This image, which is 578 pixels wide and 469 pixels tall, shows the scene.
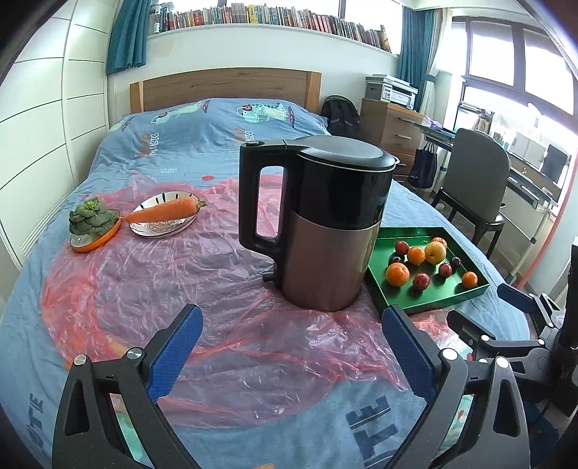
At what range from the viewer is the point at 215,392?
216mm

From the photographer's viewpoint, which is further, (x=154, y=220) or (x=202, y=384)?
(x=154, y=220)

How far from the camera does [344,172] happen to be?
208mm

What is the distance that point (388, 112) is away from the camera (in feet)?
4.681

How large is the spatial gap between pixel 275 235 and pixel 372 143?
1694mm

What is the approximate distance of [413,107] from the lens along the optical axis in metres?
1.527

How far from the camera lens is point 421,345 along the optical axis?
0.236ft

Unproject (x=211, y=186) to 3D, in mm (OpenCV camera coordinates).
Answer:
(-231, -168, 615)

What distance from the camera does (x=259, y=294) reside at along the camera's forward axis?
0.345 m

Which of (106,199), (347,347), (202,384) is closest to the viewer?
(202,384)

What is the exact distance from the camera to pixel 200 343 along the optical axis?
10.55 inches

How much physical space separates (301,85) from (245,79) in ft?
1.478

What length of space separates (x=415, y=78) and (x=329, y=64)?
0.892m

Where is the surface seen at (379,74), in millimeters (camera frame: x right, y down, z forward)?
(788, -1479, 1404)

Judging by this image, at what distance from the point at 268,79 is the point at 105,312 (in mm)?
1798

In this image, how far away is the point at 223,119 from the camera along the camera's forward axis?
105.0cm

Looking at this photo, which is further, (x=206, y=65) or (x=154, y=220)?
(x=206, y=65)

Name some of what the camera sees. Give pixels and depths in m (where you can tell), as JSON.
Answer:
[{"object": "carrot", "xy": [166, 213], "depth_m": 0.454}, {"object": "red plastic sheet", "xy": [145, 274], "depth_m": 0.348}, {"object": "silver plate", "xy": [159, 229], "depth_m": 0.444}, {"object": "green vegetable", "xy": [90, 218]}]
